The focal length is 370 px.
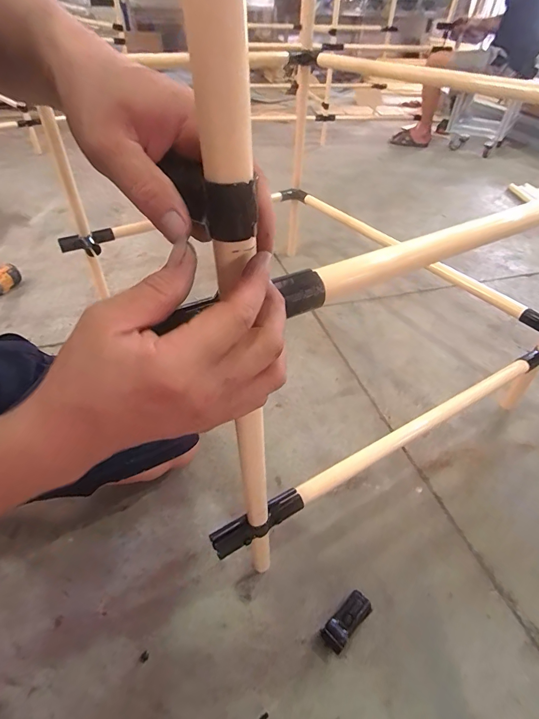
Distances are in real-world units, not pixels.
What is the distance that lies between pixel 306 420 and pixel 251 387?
0.612m

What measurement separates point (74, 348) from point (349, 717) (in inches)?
23.83

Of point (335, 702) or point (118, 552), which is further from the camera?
point (118, 552)

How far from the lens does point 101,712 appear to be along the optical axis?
1.567 feet

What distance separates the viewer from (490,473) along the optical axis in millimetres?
756

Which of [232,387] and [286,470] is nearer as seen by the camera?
[232,387]

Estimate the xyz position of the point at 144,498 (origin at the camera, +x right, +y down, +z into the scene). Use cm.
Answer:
(-22.7, 25.3, 67.4)

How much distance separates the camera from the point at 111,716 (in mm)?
476

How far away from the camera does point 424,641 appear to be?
1.797ft

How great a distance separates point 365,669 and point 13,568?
55.5cm

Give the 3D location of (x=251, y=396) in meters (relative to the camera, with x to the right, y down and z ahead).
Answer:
(-0.010, 0.022, 0.219)

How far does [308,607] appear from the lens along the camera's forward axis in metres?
0.566

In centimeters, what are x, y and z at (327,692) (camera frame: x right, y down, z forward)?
(8.0, 45.6, 50.6)

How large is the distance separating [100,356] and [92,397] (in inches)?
0.82

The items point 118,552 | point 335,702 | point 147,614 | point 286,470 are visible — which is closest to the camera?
point 335,702

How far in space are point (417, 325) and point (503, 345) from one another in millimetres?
238

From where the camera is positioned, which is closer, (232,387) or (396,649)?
(232,387)

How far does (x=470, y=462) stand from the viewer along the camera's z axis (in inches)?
30.37

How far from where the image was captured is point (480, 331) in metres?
1.079

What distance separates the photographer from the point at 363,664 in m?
0.533

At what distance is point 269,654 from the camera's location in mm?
531

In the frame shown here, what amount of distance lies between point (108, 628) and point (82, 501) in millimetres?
211

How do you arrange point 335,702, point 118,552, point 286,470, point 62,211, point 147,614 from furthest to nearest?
point 62,211 → point 286,470 → point 118,552 → point 147,614 → point 335,702
